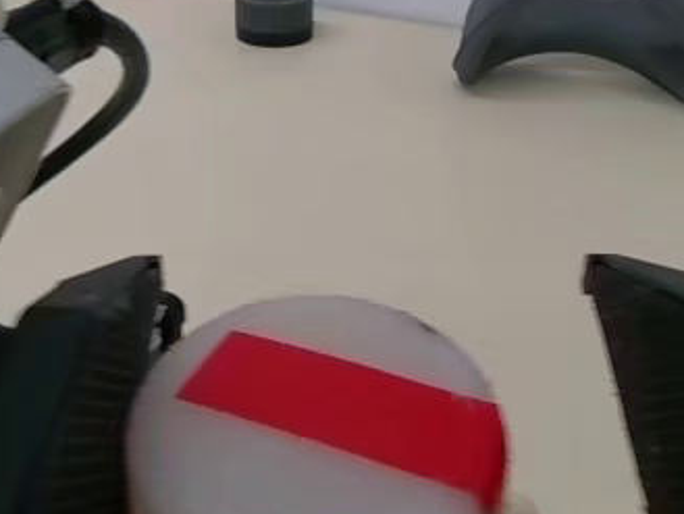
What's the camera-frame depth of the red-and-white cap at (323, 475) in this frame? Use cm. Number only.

8

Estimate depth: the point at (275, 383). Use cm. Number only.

9

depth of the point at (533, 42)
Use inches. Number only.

22

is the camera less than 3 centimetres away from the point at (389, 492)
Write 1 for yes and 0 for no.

0

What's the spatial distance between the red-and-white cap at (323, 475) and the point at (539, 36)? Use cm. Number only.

51

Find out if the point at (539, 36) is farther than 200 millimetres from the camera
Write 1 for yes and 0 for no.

1

